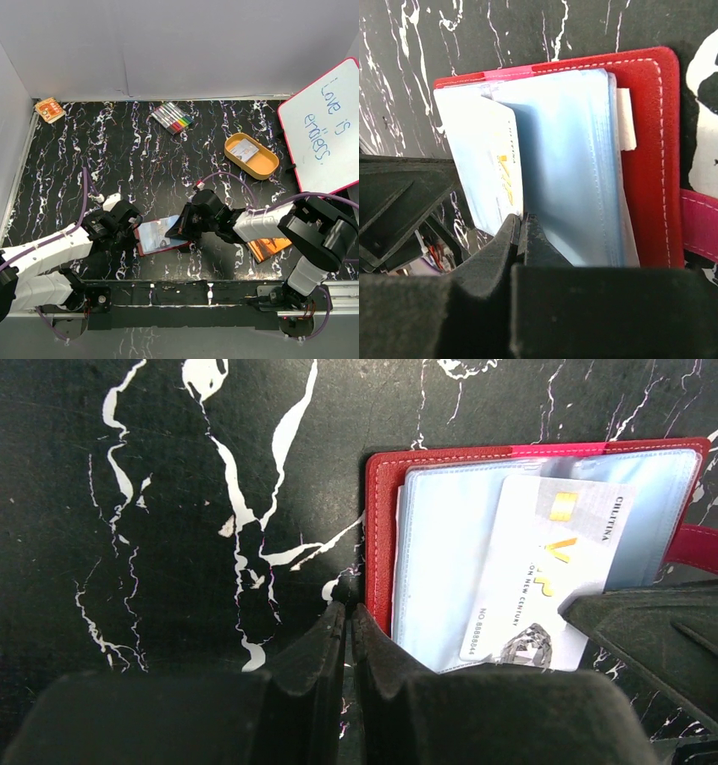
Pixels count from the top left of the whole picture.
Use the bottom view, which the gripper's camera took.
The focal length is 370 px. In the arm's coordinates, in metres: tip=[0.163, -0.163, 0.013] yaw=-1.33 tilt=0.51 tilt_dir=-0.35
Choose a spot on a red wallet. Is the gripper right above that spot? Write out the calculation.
Red wallet: pixel (382, 528)
Where the gripper would land: (345, 606)
Offset right in the picture: about 0.013 m
Offset up in the picture: about 0.034 m
Picture right, in the arm's axes = (cos(yaw), sin(yaw)) = (cos(-1.33), sin(-1.33)) = (0.238, -0.971)
Picture up, in the arm's axes = (-sin(yaw), cos(yaw)) = (0.971, 0.238)
Move = offset right * picture right + offset up * picture up = 0.013 * (0.238, -0.971) + 0.034 * (0.971, 0.238) = (0.036, -0.005) m
Goal = tip + move = (0.163, -0.163) + (0.036, -0.005) = (0.199, -0.168) m
Length of the move = sqrt(0.036^2 + (-0.005)^2) = 0.036 m
Lined up (within 0.02 m)? 0.036 >= 0.02, so no
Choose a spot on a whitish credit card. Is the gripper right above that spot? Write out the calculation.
Whitish credit card: pixel (542, 571)
Where the gripper would land: (345, 606)
Offset right in the picture: about 0.080 m
Offset up in the picture: about 0.012 m
Picture right, in the arm's axes = (cos(yaw), sin(yaw)) = (cos(-1.33), sin(-1.33)) = (0.238, -0.971)
Picture up, in the arm's axes = (-sin(yaw), cos(yaw)) = (0.971, 0.238)
Move = offset right * picture right + offset up * picture up = 0.080 * (0.238, -0.971) + 0.012 * (0.971, 0.238) = (0.031, -0.075) m
Goal = tip + move = (0.163, -0.163) + (0.031, -0.075) = (0.194, -0.238) m
Length of the move = sqrt(0.031^2 + (-0.075)^2) = 0.081 m
Lined up (within 0.02 m)? 0.081 >= 0.02, so no
